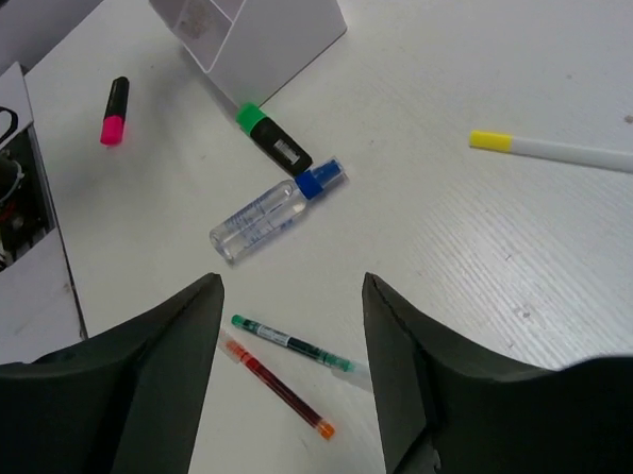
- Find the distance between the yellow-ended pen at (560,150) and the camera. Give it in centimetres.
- 30.3 cm.
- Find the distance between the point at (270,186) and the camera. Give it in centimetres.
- 39.7 cm.
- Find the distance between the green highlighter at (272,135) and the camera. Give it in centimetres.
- 40.0 cm.
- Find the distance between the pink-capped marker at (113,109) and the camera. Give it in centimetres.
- 52.8 cm.
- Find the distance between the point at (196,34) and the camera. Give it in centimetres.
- 43.9 cm.
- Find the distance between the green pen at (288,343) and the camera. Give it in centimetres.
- 32.8 cm.
